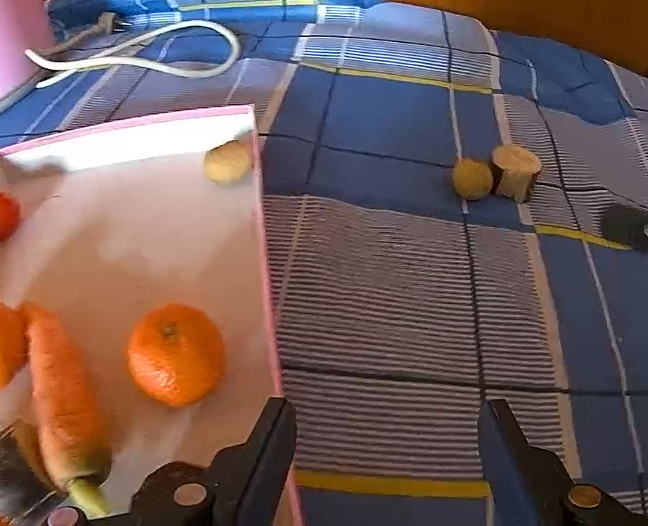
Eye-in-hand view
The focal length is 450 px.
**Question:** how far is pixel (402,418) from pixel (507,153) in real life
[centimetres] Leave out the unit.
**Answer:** 18.1

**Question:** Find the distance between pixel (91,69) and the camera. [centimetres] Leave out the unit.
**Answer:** 36.4

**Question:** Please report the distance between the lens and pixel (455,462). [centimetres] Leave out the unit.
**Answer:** 15.9

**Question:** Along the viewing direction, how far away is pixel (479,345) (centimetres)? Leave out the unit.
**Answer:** 19.5

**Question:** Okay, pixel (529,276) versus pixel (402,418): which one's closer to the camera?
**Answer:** pixel (402,418)

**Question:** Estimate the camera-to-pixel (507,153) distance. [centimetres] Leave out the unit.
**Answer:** 26.0

